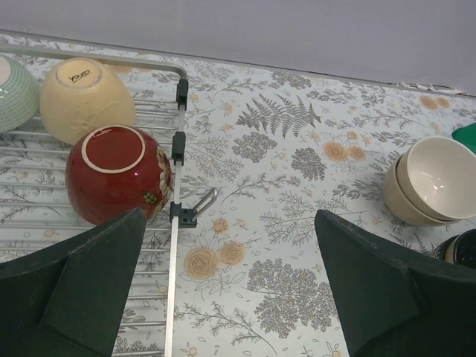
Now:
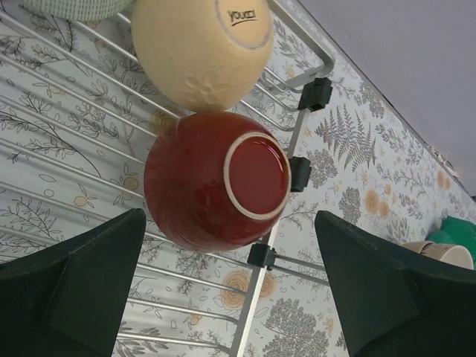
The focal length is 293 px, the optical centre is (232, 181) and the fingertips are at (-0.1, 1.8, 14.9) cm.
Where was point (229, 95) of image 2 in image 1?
[104, 121]
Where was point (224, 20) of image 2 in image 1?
[66, 82]
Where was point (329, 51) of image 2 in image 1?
[177, 65]
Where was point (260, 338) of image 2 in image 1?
[247, 302]
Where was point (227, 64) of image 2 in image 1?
[79, 103]
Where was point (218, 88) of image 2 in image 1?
[90, 120]
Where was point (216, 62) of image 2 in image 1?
[73, 105]
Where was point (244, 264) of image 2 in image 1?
[201, 241]
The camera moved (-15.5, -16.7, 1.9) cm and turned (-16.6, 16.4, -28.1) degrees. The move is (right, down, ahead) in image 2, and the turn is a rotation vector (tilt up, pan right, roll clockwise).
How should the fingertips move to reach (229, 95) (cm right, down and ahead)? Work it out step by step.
Match in image 1: (104, 121)
Lens distortion: small
Without the rotation = (104, 121) rotated by (16.6, -16.4, 28.1) degrees = (46, -97)
Parallax in y = -97 - 95 = -192 px
Pixels from centre = -97 - 181 = -278 px
Depth = (focal length * move down - pixels from centre * move ahead) / parallax = (293 * (-16.7) - (-278) * 1.9) / (-192) = (-4893.1 - (-528.2)) / (-192) = -4364.9 / (-192) = 22.7 cm
Right of the camera = (x - centre x) * depth / focal length = (229 - 232) * 22.7 / 293 = -0.2 cm
Down from the camera = (y - centre y) * depth / focal length = (95 - 181) * 22.7 / 293 = -6.7 cm
From the fingertips = (right, down, depth) - fingertips = (-0.2, -6.7, 22.7) - (-0.1, 1.8, 14.9) = (-0.1, -8.5, 7.8) cm
Between the fingers? no
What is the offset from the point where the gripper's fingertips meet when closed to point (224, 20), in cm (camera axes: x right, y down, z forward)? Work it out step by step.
Match in image 1: (66, 82)
Lens distortion: small
Without the rotation = (66, 82) rotated by (16.6, -16.4, 28.1) degrees = (7, -200)
Parallax in y = -200 - 20 = -220 px
Pixels from centre = -200 - 181 = -381 px
Depth = (focal length * move down - pixels from centre * move ahead) / parallax = (293 * (-16.7) - (-381) * 1.9) / (-220) = (-4893.1 - (-723.9)) / (-220) = -4169.2 / (-220) = 19.0 cm
Right of the camera = (x - centre x) * depth / focal length = (224 - 232) * 19.0 / 293 = -0.5 cm
Down from the camera = (y - centre y) * depth / focal length = (20 - 181) * 19.0 / 293 = -10.4 cm
From the fingertips = (right, down, depth) - fingertips = (-0.5, -10.4, 19.0) - (-0.1, 1.8, 14.9) = (-0.4, -12.2, 4.1) cm
Between the fingers? no
